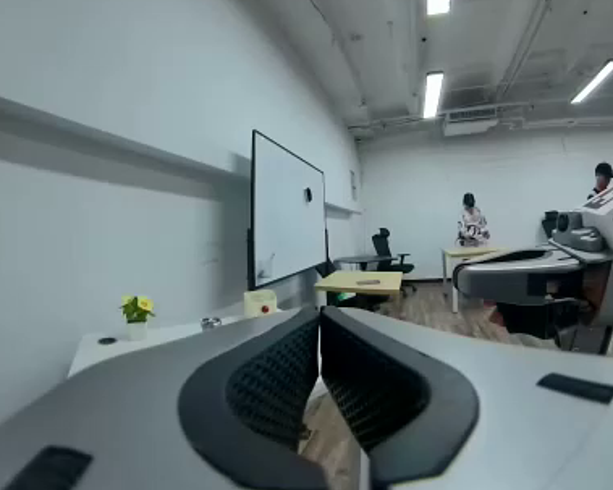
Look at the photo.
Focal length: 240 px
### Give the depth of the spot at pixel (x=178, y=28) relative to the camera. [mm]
around 861 mm

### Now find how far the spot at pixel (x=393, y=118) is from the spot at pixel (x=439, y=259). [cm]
around 305.4 cm

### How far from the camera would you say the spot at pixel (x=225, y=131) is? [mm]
around 1304 mm

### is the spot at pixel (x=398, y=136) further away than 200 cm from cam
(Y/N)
Y

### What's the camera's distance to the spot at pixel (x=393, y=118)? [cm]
around 420.4 cm

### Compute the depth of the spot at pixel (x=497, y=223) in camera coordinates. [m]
around 4.207 m

